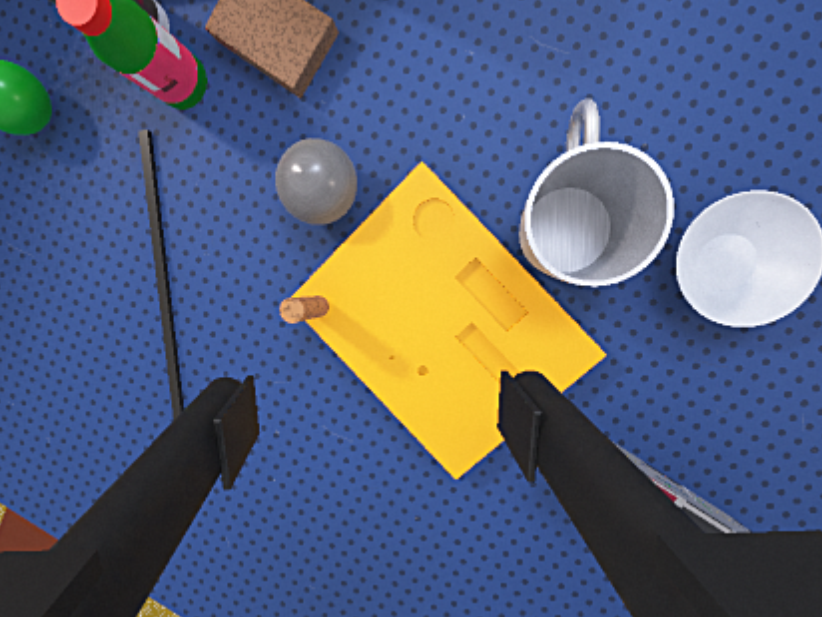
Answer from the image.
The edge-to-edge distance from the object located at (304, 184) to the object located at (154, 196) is 134 mm.
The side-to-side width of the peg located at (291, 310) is 19 mm.
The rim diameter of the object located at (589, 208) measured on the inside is 85 mm.
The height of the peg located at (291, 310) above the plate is 68 mm.
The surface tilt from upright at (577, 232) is 90 degrees.
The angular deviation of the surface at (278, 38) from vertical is 90 degrees.
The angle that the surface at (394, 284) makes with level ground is 0 degrees.
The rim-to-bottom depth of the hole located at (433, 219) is 3 mm.
